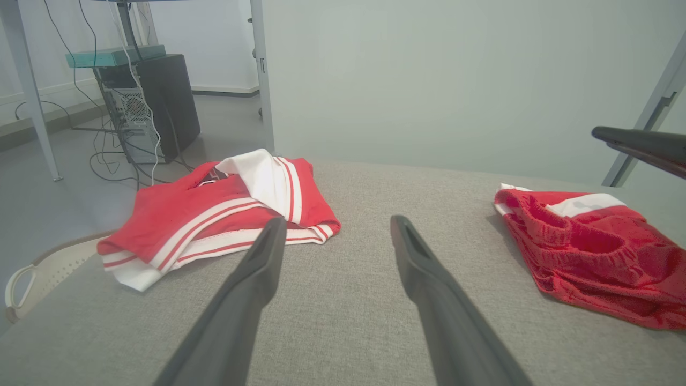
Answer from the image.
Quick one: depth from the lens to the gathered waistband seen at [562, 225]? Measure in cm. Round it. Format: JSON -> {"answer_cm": 24}
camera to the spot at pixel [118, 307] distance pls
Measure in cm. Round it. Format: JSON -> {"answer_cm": 22}
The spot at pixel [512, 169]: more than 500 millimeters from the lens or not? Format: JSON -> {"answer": true}
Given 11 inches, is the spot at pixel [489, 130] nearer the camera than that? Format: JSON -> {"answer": false}
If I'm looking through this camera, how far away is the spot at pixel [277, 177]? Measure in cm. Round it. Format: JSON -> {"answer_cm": 32}
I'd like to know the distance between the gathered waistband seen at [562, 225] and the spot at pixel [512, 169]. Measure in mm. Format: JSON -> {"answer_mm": 549}
